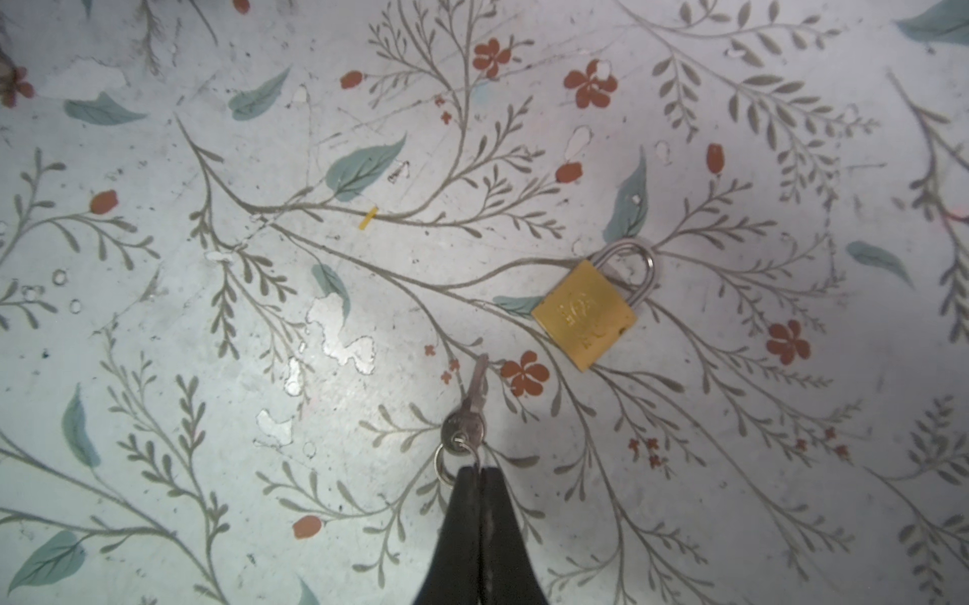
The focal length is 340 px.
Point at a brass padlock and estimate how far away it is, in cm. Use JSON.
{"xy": [583, 313], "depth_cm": 10.6}
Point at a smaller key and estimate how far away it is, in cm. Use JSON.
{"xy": [462, 425], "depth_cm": 11.7}
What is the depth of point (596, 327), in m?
0.105
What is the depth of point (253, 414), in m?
0.120
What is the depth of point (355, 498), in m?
0.119
